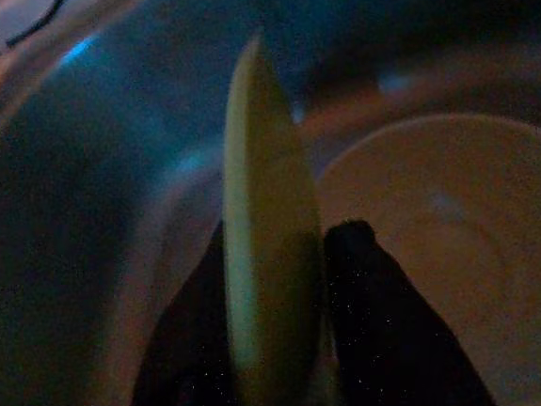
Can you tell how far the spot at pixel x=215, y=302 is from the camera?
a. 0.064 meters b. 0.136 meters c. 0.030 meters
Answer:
a
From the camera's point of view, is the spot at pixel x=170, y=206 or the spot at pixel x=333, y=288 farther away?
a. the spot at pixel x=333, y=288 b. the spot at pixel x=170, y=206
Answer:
b
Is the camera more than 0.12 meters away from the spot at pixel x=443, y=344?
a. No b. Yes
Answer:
a
